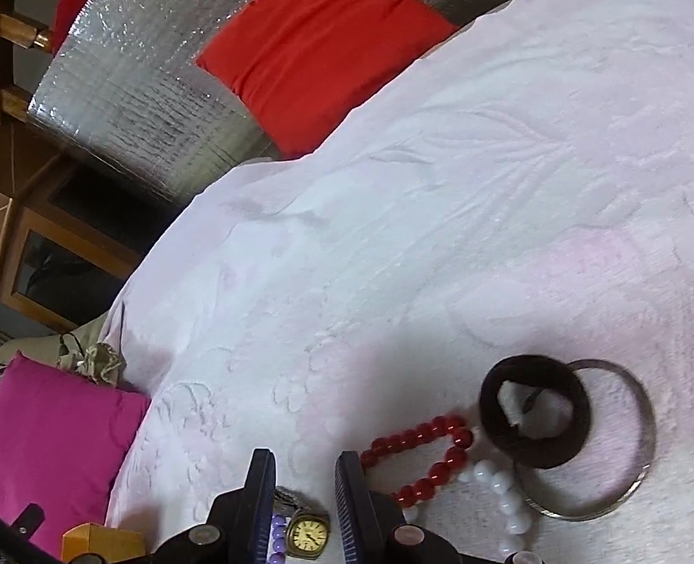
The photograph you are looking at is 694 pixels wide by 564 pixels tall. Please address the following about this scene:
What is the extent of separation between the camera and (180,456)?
1.093ft

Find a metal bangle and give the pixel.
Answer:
(646, 419)

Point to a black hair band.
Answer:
(541, 455)

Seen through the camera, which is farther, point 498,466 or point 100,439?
point 100,439

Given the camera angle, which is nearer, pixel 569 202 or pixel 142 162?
pixel 569 202

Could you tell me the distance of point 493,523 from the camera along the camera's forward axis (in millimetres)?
125

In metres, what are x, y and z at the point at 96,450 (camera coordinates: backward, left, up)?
(-0.461, 0.379, -0.243)

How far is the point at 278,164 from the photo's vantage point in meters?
0.61

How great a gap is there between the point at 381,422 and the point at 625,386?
12.4cm

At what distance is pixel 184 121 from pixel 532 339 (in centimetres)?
94.9

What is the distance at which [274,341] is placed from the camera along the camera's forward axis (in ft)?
1.05

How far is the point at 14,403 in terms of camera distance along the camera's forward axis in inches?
18.72

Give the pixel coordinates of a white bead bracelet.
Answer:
[506, 495]

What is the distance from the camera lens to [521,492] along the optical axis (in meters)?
0.12

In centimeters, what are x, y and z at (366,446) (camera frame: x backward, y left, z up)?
(-19.3, -1.2, -8.6)

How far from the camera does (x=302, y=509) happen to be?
0.20 metres

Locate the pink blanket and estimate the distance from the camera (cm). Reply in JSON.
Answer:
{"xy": [516, 198], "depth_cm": 21.0}

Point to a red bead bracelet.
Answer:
(421, 436)

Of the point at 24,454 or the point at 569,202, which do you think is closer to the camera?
the point at 569,202

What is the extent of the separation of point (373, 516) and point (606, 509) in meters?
0.09

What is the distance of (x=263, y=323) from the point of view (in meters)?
0.35

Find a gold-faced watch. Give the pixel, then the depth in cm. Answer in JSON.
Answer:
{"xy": [310, 537], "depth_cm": 17.7}

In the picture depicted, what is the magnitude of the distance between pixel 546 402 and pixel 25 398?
0.74 meters
